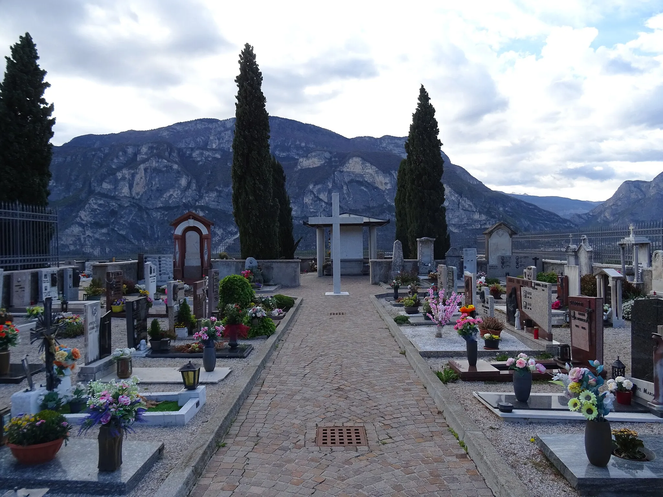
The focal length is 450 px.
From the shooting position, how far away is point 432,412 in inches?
231

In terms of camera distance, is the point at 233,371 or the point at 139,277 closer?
the point at 233,371

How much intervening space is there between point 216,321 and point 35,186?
45.9ft

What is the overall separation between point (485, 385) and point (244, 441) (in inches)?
152

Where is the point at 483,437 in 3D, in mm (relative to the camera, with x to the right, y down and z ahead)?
(1604, 1998, 4746)

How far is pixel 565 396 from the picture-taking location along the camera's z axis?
234 inches

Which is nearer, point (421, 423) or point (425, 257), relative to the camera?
point (421, 423)

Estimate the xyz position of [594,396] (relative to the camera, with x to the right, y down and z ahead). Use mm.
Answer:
(2371, 1336, 4039)

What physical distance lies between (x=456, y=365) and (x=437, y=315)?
9.76 ft

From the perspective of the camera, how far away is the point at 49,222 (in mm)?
16594

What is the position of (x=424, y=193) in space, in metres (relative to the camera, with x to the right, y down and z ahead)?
(5.95, -3.48, 28.59)

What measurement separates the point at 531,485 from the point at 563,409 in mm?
2061

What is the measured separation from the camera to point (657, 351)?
18.3 ft

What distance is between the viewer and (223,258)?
30.0 metres

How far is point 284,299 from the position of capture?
1538cm

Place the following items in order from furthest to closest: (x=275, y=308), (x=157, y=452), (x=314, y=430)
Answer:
(x=275, y=308)
(x=314, y=430)
(x=157, y=452)

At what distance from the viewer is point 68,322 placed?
10.5 metres

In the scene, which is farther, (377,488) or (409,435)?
(409,435)

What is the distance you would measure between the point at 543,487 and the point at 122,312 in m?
12.7

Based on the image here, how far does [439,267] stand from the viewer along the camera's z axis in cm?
1455

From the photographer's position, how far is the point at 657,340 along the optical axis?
556 cm

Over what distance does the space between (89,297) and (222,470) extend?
14698 millimetres

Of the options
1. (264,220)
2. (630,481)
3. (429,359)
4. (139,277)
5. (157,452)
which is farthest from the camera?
(264,220)
